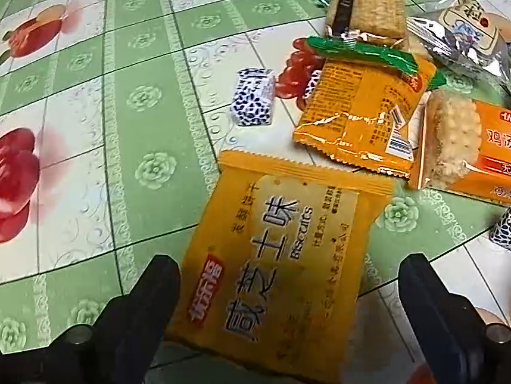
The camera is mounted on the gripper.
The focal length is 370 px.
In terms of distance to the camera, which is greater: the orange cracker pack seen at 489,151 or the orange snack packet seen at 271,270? The orange cracker pack is farther.
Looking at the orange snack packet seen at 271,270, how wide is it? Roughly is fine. Just about 3 inches.
